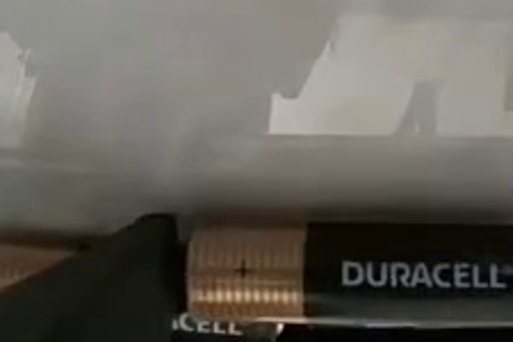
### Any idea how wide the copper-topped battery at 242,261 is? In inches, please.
0.6 in

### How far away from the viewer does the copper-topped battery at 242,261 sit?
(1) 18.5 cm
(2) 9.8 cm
(2) 9.8 cm

